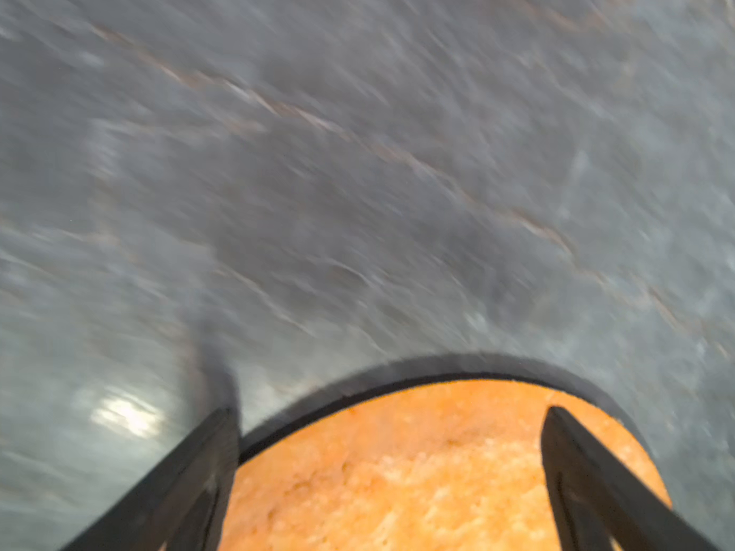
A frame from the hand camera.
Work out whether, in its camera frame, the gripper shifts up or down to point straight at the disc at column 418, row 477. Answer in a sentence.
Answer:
Per the wrist feed, pointing the jaws at the disc at column 418, row 477 needs a move down.
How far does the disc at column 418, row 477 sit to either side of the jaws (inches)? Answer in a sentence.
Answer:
For the fingers to line up with the disc at column 418, row 477, the hand should shift 0.5 inches right.
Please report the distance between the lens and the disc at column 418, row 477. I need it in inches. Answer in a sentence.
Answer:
Seen from the camera, the disc at column 418, row 477 lies at a depth of 4.2 inches.
